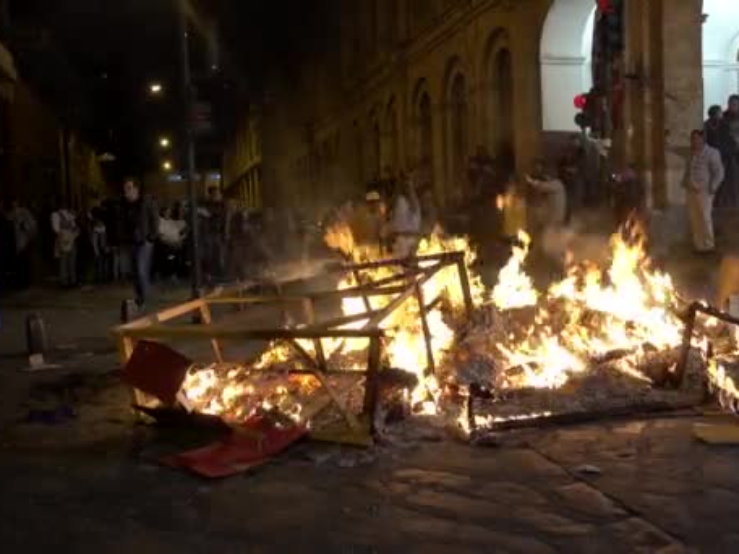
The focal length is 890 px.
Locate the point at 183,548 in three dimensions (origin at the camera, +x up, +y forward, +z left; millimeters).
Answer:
(-1249, 4056, 854)

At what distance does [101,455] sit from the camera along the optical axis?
18.4 ft

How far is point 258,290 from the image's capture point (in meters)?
8.75

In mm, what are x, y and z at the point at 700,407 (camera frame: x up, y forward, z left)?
(-905, 6231, -2297)

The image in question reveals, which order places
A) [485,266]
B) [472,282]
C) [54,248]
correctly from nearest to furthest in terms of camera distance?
[472,282] → [485,266] → [54,248]

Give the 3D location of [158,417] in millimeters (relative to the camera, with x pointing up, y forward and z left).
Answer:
(-967, 6076, 1459)

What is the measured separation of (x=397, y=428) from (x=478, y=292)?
381cm

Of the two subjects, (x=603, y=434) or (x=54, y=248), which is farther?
(x=54, y=248)

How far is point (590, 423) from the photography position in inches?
234

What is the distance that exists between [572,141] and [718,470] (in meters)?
13.6

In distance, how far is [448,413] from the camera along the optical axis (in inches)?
245

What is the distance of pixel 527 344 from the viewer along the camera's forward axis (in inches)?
292

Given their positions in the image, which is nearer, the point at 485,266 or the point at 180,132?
the point at 180,132

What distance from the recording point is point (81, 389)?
305 inches

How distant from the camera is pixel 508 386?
6761 mm

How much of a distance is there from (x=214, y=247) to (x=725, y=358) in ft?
45.7

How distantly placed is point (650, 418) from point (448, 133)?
1862 centimetres

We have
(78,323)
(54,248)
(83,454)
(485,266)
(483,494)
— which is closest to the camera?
(483,494)

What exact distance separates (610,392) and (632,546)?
277 centimetres

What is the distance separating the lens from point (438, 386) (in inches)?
259

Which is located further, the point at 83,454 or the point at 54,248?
the point at 54,248

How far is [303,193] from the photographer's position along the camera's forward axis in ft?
152

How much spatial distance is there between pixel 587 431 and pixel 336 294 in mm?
2464
